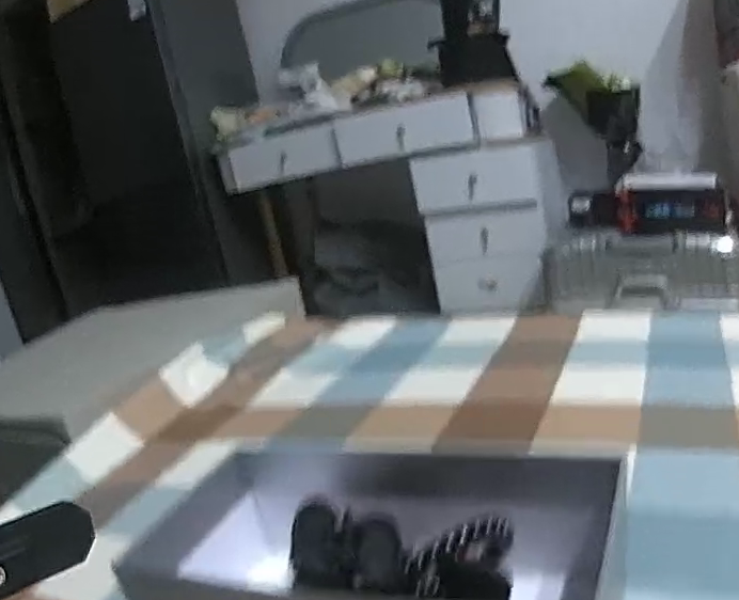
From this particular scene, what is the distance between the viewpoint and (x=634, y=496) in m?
0.306

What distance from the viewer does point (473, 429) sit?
41.6cm

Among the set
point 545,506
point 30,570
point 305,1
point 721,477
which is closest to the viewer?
point 30,570

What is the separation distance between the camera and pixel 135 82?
2.033m

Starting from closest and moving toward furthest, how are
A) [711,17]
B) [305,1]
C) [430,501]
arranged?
[430,501] < [711,17] < [305,1]

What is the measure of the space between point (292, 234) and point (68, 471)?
6.195 feet

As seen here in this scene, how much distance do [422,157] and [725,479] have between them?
5.126ft

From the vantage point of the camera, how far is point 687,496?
29.5 centimetres

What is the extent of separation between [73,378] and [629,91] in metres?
1.662

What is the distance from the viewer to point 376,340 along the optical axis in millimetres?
646

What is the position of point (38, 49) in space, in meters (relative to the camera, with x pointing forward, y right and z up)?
(2.266, -1.266, 1.084)

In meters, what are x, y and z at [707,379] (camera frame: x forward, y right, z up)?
(0.420, 0.237, -0.044)

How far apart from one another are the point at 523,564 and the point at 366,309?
185.1 centimetres

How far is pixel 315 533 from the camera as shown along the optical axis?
24.4 centimetres

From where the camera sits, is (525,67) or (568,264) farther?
(525,67)

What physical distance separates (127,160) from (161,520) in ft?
6.957

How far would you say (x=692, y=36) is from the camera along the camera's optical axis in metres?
1.780

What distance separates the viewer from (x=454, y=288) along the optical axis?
1.885 metres

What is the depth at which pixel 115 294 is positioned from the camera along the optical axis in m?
2.398

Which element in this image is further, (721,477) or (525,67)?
(525,67)

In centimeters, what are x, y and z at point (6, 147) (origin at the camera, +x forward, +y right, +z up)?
(246.5, -149.9, 74.5)

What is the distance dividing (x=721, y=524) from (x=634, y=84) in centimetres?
175.6

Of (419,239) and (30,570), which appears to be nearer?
(30,570)
